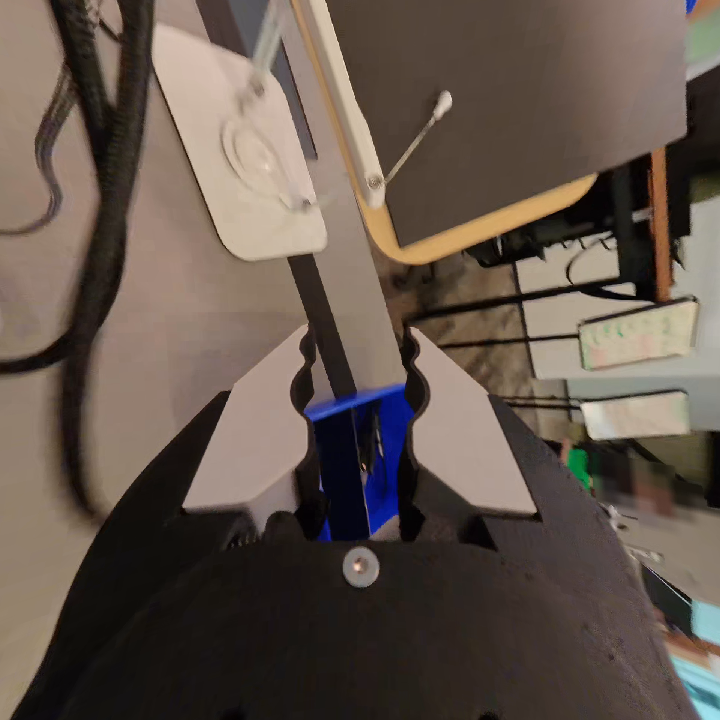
The depth at the spot at column 245, row 335 is 342 millimetres.
The z-distance from the camera to the spot at column 74, row 519 is 228 millimetres.
Measured point to point, the spot at column 51, row 622 and the spot at column 360, row 690 are 318 millimetres apart.
Relative to the camera, the spot at column 51, row 622 sits at a depth of 215 millimetres.
